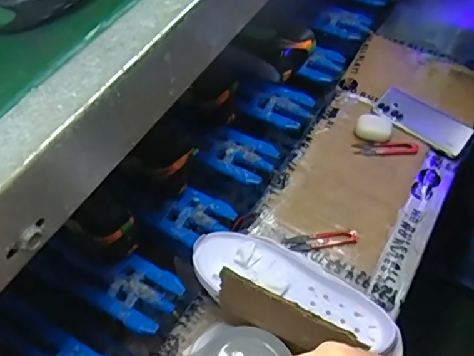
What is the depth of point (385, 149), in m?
0.765
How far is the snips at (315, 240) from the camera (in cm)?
66.8
